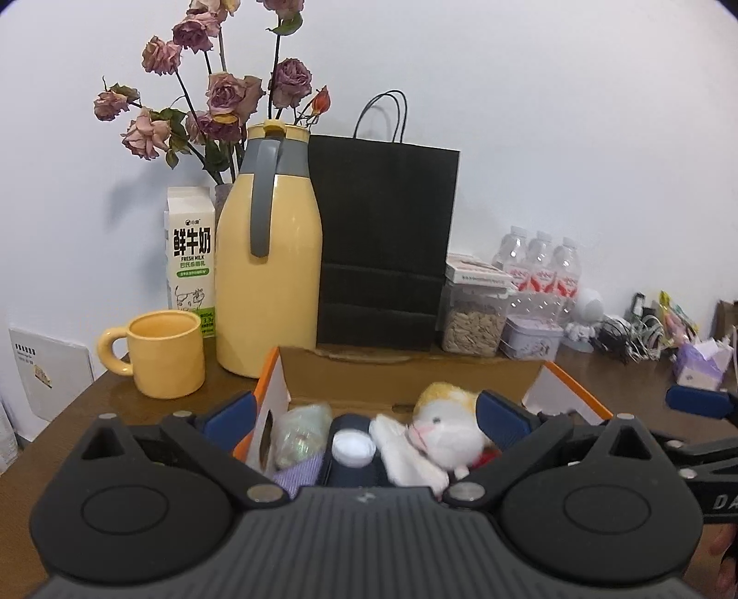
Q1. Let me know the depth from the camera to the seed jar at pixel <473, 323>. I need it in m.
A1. 0.540

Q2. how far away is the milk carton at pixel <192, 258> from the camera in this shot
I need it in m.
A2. 0.457

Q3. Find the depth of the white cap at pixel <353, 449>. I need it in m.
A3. 0.217

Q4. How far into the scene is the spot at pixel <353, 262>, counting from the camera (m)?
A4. 0.531

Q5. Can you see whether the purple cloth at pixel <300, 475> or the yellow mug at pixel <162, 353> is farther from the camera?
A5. yellow mug

